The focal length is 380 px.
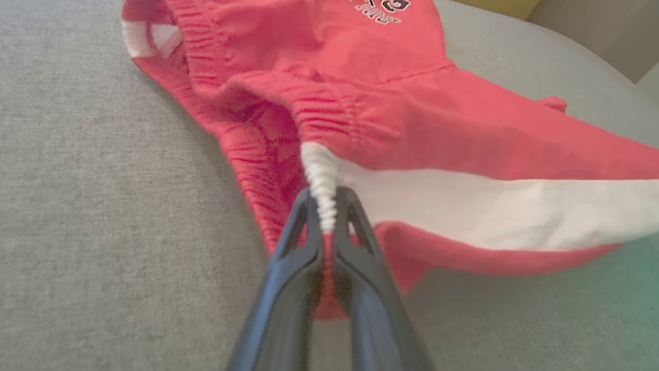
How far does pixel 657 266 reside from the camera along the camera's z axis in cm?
26.8

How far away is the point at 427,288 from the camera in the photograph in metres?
0.183

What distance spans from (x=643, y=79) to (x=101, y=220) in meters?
1.083

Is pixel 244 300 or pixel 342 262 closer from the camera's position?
pixel 342 262

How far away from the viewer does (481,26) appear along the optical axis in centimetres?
44.2

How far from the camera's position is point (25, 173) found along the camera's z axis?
0.468 feet

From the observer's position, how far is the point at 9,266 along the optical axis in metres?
0.125

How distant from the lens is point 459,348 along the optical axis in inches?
6.86

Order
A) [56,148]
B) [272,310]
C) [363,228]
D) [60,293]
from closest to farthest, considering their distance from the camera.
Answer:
[272,310], [363,228], [60,293], [56,148]

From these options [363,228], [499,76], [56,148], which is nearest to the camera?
[363,228]

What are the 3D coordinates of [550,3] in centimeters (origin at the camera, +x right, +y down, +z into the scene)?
(45.4, -37.3, 74.7)

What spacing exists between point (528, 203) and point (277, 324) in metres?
0.148

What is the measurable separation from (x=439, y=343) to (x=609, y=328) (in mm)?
124

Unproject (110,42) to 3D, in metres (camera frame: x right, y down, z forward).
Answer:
(-0.120, -0.079, 0.200)

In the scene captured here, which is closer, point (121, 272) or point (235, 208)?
point (121, 272)

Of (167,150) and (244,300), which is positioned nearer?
(244,300)

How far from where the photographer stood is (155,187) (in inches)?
6.25

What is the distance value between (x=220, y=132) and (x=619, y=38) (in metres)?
0.812

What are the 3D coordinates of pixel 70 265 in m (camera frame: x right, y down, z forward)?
(-0.091, 0.028, 0.132)

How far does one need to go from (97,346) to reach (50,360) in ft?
0.043

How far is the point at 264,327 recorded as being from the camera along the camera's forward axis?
0.212 feet

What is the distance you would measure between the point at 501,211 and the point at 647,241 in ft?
0.650

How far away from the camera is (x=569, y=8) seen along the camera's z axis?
0.721 meters
